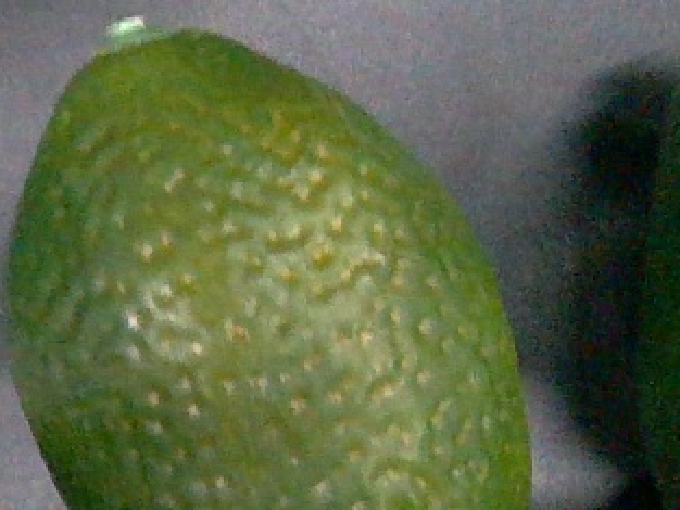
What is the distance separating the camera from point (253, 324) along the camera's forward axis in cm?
7.7

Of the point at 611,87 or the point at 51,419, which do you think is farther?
the point at 611,87

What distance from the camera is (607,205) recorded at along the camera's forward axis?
0.14 metres

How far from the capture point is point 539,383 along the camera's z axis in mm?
138

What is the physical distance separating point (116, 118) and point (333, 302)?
2.7 centimetres

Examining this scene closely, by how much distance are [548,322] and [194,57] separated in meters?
0.07

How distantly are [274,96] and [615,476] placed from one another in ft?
0.30

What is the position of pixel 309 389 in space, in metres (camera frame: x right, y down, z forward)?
(-0.003, 0.012, 0.079)

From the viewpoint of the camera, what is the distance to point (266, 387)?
0.08 meters

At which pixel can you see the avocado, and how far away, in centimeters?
(272, 359), 7.8 centimeters

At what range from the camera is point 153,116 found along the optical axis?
0.08 metres

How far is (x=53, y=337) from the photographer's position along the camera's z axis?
0.265ft

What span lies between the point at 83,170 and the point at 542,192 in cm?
7.7

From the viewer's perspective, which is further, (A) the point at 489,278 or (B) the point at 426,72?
(B) the point at 426,72

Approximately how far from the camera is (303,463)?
0.08 metres

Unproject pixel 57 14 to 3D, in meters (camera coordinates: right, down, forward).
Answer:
(-0.041, -0.035, 0.122)

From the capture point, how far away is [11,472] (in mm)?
128
